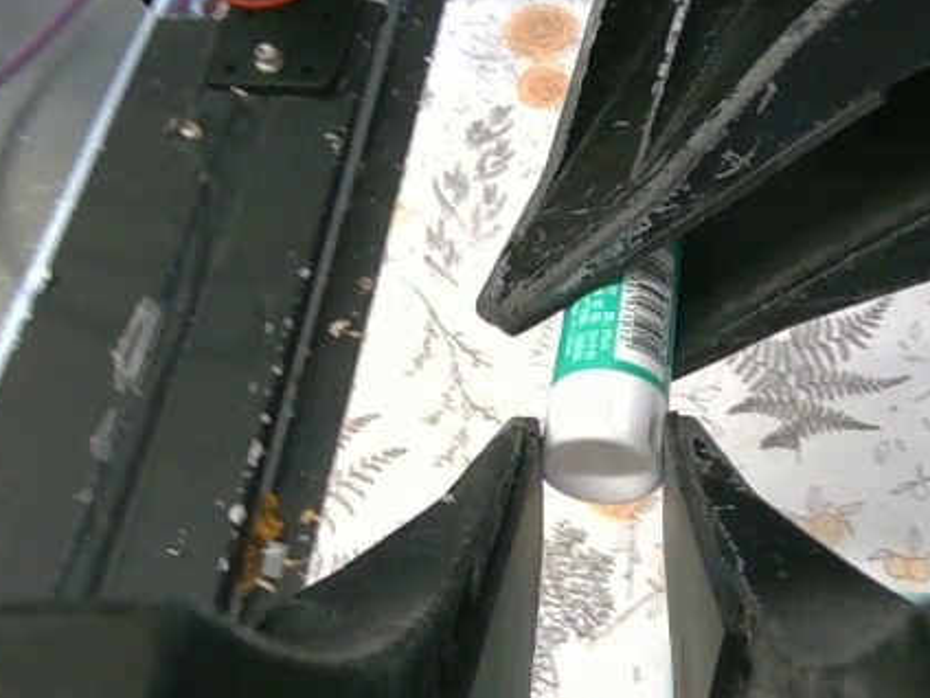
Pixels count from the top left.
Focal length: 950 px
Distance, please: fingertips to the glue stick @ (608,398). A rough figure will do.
Approximately 1 centimeter.
